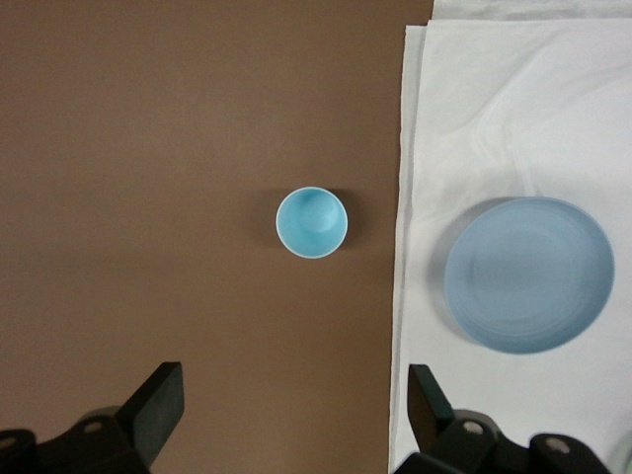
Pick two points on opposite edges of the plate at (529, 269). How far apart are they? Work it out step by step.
Physical size ≈ 19.3 cm
Opposite edges: (529, 197), (529, 352)
Apparent size = 352 - 197 = 155 px
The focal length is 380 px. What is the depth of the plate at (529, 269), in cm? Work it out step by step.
Distance from the camera = focal length · physical size / apparent size = 380 · 19.3 / 155 = 47.3 cm
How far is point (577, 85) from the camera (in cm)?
42.9
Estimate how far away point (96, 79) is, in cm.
46.8
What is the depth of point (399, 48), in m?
0.437
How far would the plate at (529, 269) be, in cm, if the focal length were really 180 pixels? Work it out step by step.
Distance from the camera = focal length · physical size / apparent size = 180 · 19.3 / 155 = 22.4 cm
